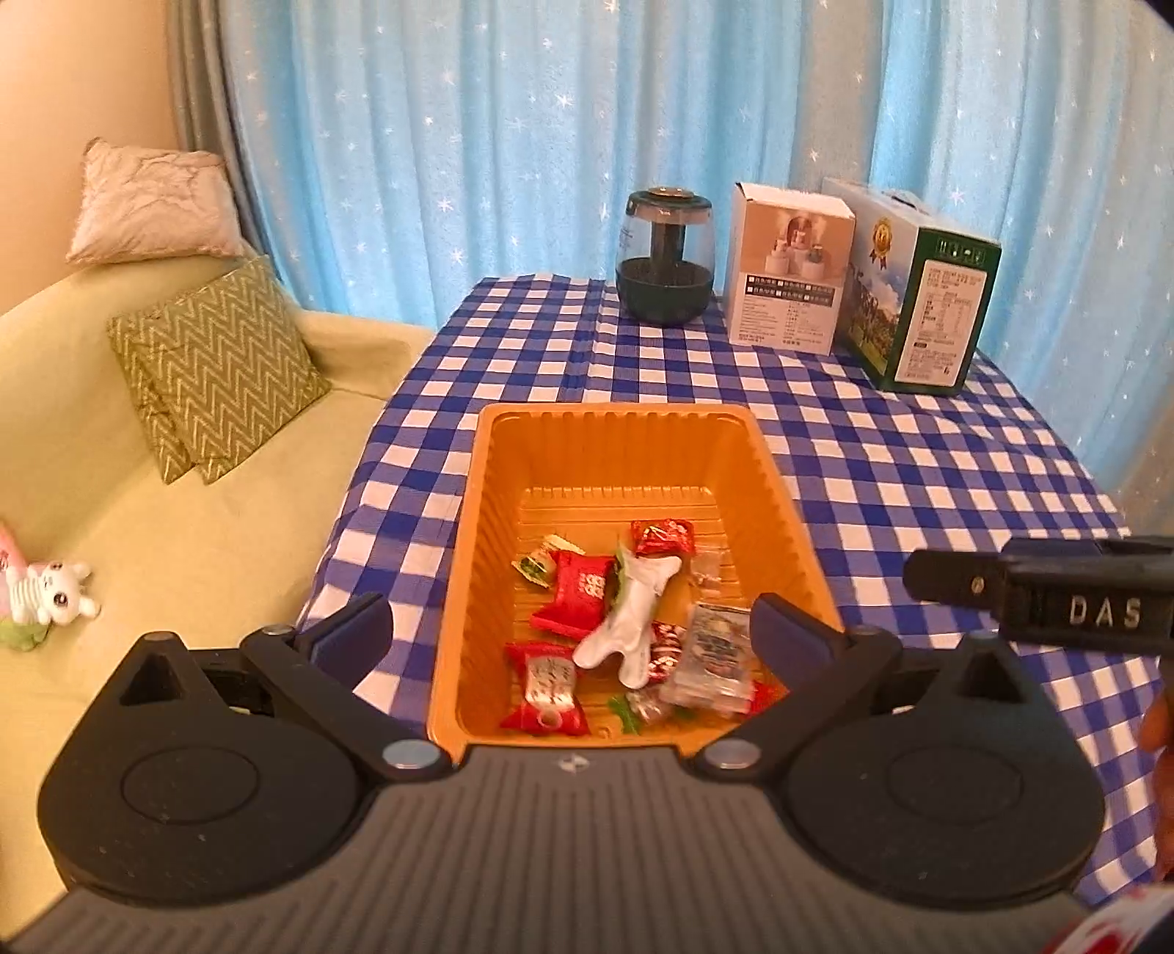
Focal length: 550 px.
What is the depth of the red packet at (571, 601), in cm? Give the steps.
True size ≈ 5.5 cm
Endpoints: (561, 635), (587, 555)
Size in pixels = √((587 - 561)² + (635 - 555)²) = 84 px
Depth = focal length · true size / size in pixels = 550 · 5.5 / 84 = 36.0 cm
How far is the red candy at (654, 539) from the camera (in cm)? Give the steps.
True size ≈ 4.5 cm
Endpoints: (632, 539), (694, 539)
Size in pixels = 694 - 632 = 62 px
Depth = focal length · true size / size in pixels = 550 · 4.5 / 62 = 39.9 cm
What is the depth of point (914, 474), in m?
0.456
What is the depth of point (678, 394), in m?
0.552
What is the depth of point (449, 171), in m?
0.936
